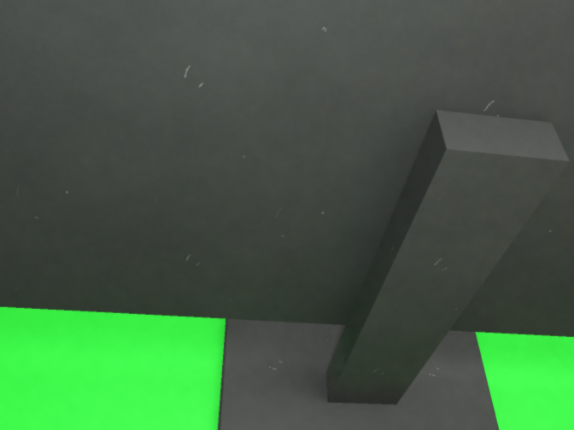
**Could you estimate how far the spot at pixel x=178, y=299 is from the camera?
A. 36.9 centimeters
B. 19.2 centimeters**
A.

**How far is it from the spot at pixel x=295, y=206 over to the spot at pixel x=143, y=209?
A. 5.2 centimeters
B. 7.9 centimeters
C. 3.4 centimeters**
B.

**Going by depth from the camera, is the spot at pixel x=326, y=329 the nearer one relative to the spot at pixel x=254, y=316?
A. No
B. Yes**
A.

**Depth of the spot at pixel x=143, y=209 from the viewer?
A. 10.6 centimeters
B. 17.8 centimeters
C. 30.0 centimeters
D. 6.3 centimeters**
C.

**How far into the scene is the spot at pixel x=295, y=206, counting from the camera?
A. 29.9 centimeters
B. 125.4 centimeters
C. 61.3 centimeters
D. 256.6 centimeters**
A.

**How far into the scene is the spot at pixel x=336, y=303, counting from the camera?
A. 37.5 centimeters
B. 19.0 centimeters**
A.

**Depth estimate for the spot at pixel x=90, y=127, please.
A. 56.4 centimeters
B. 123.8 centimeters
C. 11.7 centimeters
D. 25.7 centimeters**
D.

